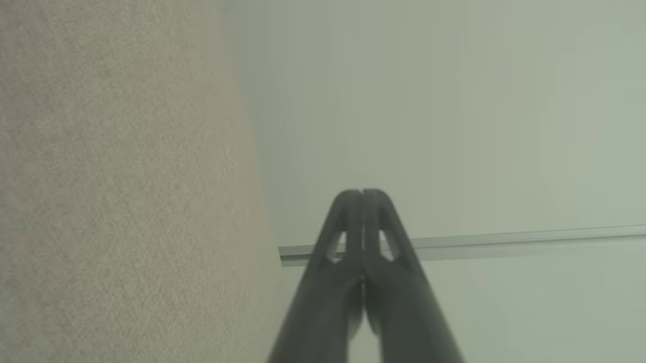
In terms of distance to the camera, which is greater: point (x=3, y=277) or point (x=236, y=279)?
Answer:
Point (x=236, y=279)
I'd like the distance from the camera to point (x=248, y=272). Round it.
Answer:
44 centimeters
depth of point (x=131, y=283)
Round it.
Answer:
26 centimeters
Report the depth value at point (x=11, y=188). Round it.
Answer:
18 centimeters
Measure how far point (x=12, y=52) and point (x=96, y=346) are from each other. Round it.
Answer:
14 centimeters
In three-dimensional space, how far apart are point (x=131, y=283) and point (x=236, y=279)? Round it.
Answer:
16 centimeters
